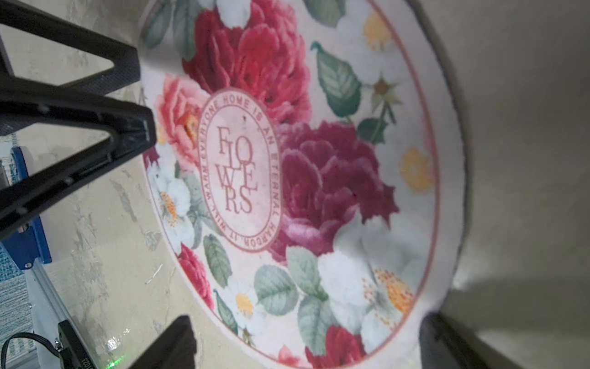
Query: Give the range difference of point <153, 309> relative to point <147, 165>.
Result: Looks like 4.4 centimetres.
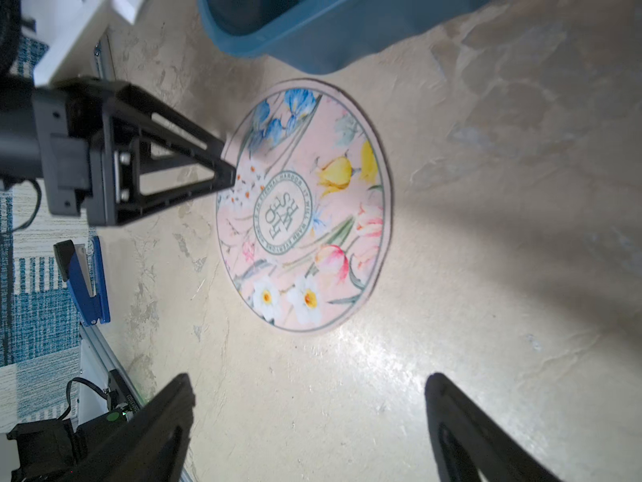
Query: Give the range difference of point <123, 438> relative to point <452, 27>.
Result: Looks like -7.5 centimetres.
